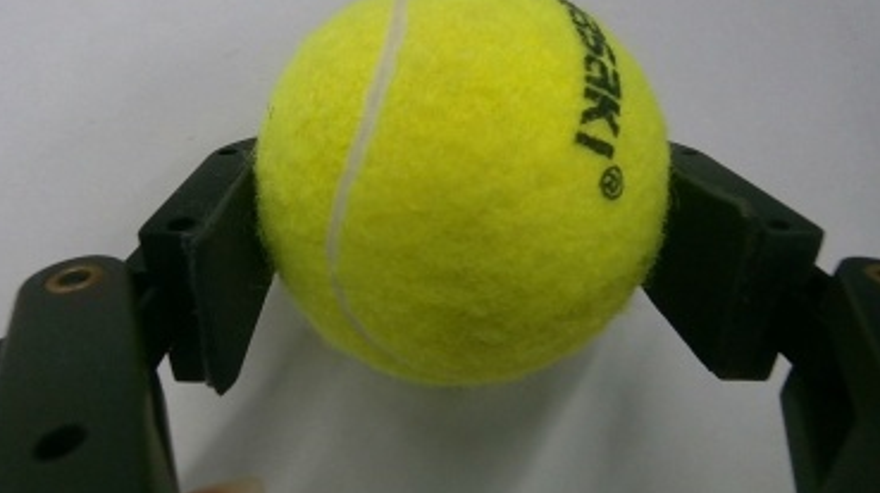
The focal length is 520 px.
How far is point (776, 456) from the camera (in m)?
0.107
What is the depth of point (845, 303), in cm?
6.1
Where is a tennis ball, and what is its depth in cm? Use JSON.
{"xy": [463, 151], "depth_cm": 6.2}
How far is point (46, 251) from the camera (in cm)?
10.8
